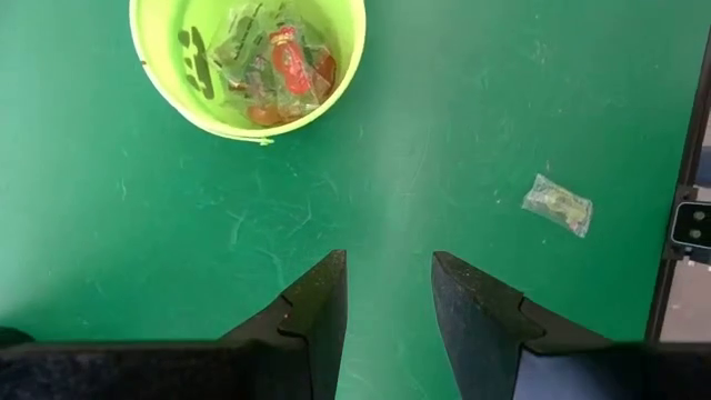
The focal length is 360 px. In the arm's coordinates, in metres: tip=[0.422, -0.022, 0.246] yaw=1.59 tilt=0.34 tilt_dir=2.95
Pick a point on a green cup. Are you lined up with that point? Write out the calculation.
Green cup: pixel (247, 61)
Spot straight below the gripper: (352, 219)
Error right in the image ≈ -0.089 m
Error up in the image ≈ 0.136 m
Image right, in the arm's axes = (cos(yaw), sin(yaw)) = (cos(1.59), sin(1.59)) = (-0.019, 1.000)
Image up, in the arm's axes = (-sin(yaw), cos(yaw)) = (-1.000, -0.019)
Move = error right * image right + error up * image up = -0.089 * (-0.019, 1.000) + 0.136 * (-1.000, -0.019) = (-0.134, -0.092) m
New position = tip + move = (0.422, -0.022) + (-0.134, -0.092) = (0.288, -0.114) m
Distance to move = sqrt((-0.134)^2 + (-0.092)^2) = 0.163 m
Lined up (within 0.02 m)? 0.163 >= 0.02, so no
